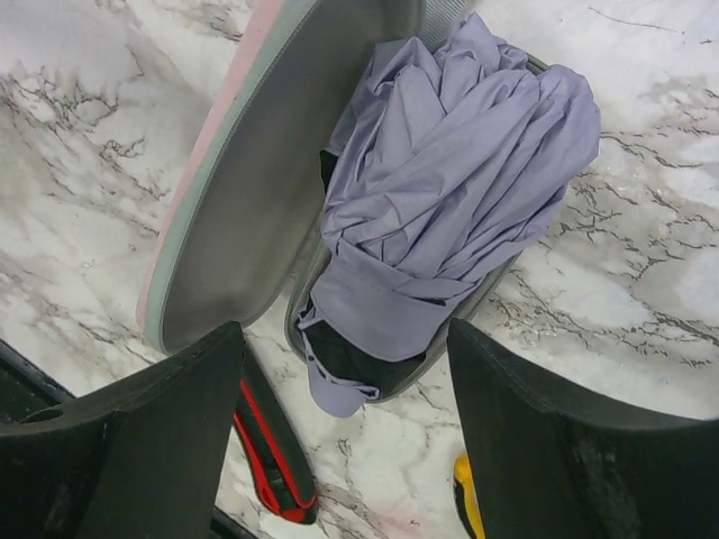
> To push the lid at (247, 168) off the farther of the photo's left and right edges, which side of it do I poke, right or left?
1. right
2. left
2
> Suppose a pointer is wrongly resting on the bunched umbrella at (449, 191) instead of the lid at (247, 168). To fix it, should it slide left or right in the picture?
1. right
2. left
2
